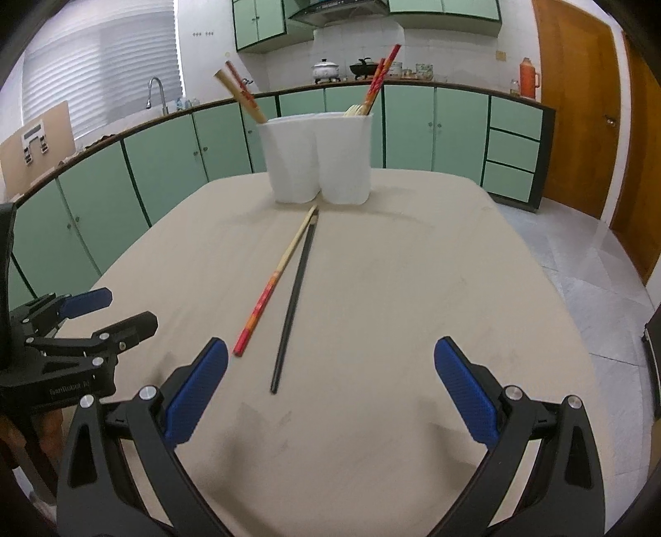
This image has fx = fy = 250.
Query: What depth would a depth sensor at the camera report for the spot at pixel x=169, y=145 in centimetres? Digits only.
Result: 113.9
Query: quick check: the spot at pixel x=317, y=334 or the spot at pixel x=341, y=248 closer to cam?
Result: spot at pixel x=317, y=334
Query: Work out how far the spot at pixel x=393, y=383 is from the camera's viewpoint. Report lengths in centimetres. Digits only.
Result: 13.8
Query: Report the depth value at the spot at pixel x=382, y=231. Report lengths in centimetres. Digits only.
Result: 27.4
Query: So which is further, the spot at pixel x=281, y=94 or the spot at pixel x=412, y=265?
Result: spot at pixel x=281, y=94
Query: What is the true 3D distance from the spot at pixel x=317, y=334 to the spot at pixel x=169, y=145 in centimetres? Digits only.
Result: 156.9
